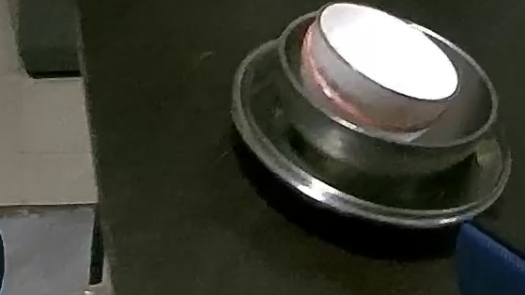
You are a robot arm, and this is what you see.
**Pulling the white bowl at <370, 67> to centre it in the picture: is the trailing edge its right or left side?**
right

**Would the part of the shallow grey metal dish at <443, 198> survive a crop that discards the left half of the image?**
yes

